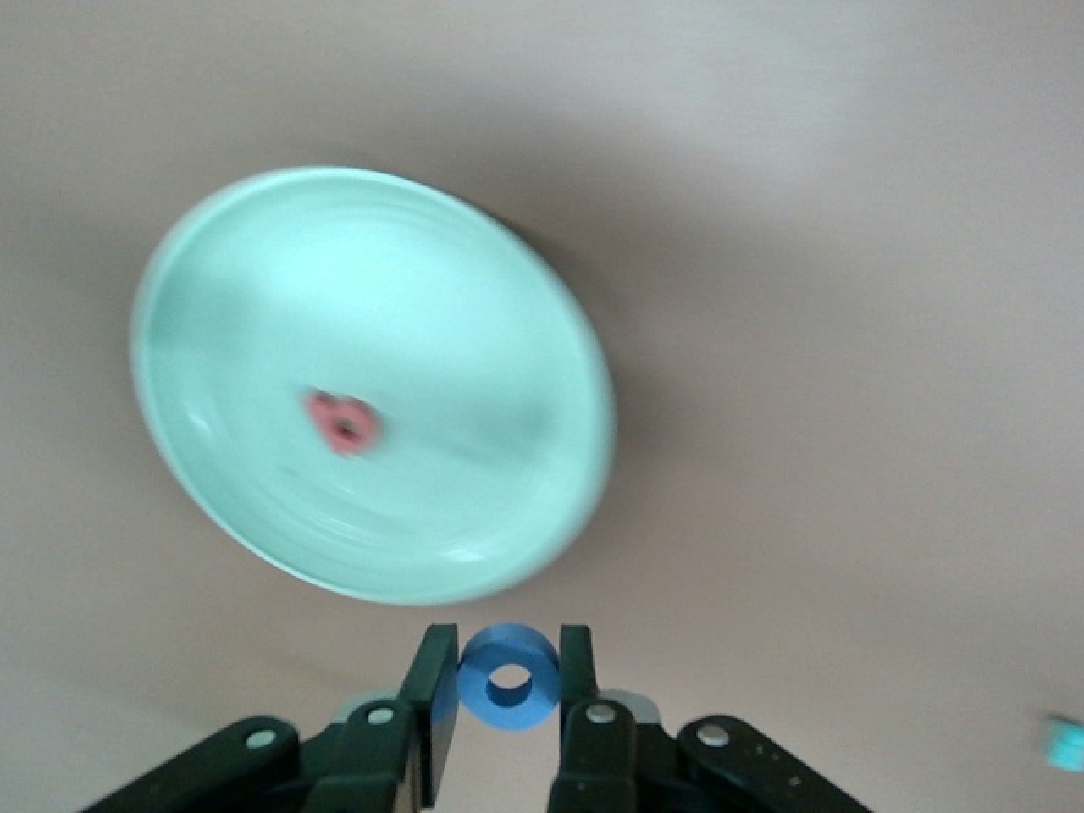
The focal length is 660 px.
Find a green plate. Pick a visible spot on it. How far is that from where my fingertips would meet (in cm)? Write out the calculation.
Where the fingertips would meet: pixel (506, 662), depth ≈ 16.4 cm
Green plate: pixel (375, 381), depth ≈ 29.4 cm
Forward = object depth − fingertip depth = 29.4 − 16.4 = 13.0 cm
Right of the fingertips ≈ -6.7 cm
Down from the fingertips ≈ -7.7 cm
Total distance = √(forward² + right² + down²) = √(13.0² + (-6.7)² + (-7.7)²) = 16.5 cm
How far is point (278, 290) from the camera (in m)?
0.28
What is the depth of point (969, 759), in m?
0.36
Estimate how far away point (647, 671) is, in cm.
36.0
